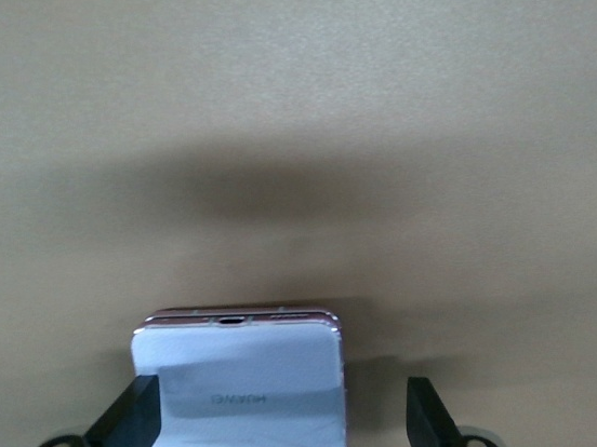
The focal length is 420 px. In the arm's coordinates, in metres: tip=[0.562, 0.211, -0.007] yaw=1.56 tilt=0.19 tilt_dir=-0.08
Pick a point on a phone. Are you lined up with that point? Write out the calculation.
Phone: pixel (253, 393)
Where the gripper would land: (284, 386)
Gap right in the image ≈ -0.009 m
Gap up in the image ≈ 0.011 m
Image right, in the arm's axes = (cos(yaw), sin(yaw)) = (cos(1.56), sin(1.56)) = (0.011, 1.000)
Image up, in the arm's axes = (-sin(yaw), cos(yaw)) = (-1.000, 0.011)
Move = gap right × image right + gap up × image up = -0.009 × (0.011, 1.000) + 0.011 × (-1.000, 0.011) = (-0.011, -0.009) m
New position = tip + move = (0.562, 0.211) + (-0.011, -0.009) = (0.551, 0.202) m
Distance to move = √((-0.011)² + (-0.009)²) = 0.014 m
Lined up (within 0.02 m)? 0.014 < 0.02, so yes
